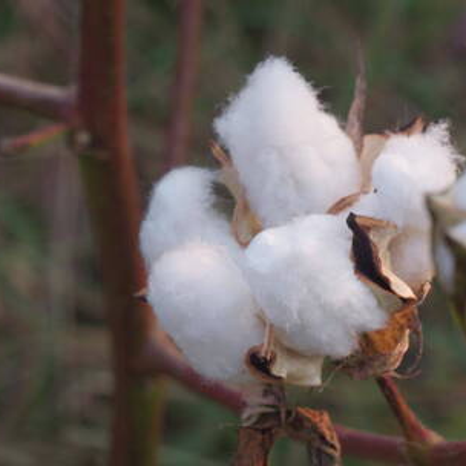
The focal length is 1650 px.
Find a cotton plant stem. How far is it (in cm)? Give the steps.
Pixel: (406, 414)
Edges: (379, 376), (429, 445)
Span in pixels = sqrt((429 - 379)^2 + (445 - 376)^2) = 85 px
Real span: about 2.2 cm
Distance from the camera = focal length * real span / span in pixels = 1650 * 2.2 / 85 = 42.7 cm
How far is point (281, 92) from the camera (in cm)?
43.0
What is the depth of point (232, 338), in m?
0.404
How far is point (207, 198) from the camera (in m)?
0.437
